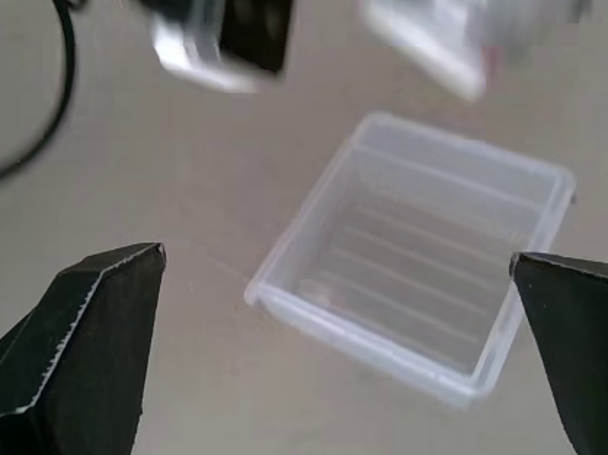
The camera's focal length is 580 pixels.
depth from camera for the point at (250, 365)
Give it in inches. A rough figure will do. Just the number. -> 10
Tell me how far it is between the point at (432, 369) and the point at (250, 365). Give it in inches. A rough figure will do. Just the number. -> 3
What's the as-the-crow-flies distance from the point at (191, 23) to the point at (28, 333) in inches? A rough figure will do. Just the number. -> 6
What is the depth value of the point at (191, 23) in inches? A rough figure will do. Just the number. -> 7
Compare the depth of the point at (268, 260) and the point at (50, 374); which is closer to the camera? -> point at (50, 374)
